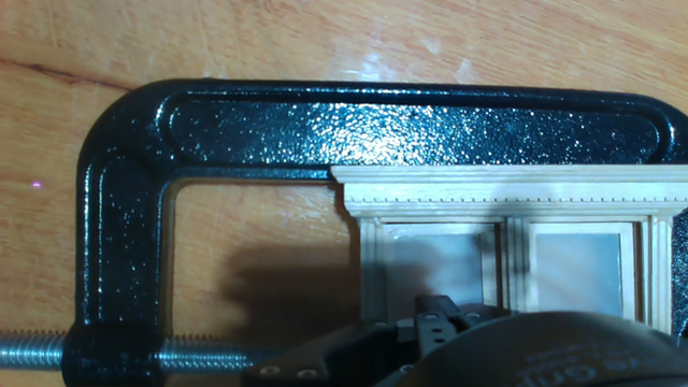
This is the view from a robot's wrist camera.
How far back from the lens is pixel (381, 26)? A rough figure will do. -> 234 mm.
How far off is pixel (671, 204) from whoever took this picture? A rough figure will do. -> 212 mm.
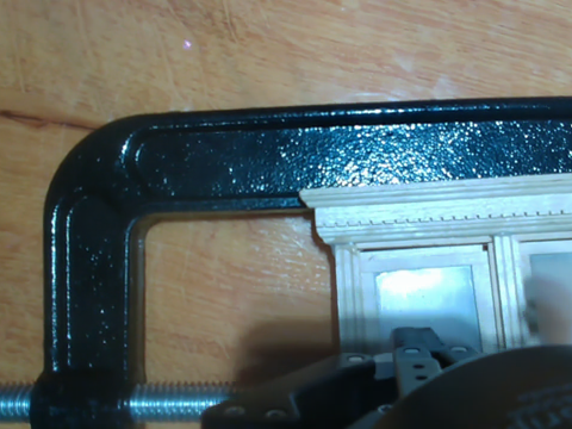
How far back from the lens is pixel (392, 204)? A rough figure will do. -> 209 mm.
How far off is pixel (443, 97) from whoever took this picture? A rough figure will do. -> 242 mm.
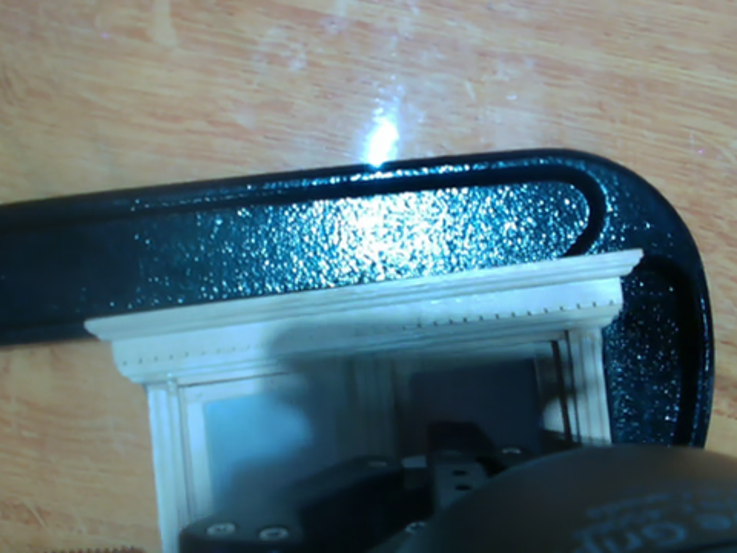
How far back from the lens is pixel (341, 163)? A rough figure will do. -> 234 mm.
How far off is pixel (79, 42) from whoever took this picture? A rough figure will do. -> 230 mm.
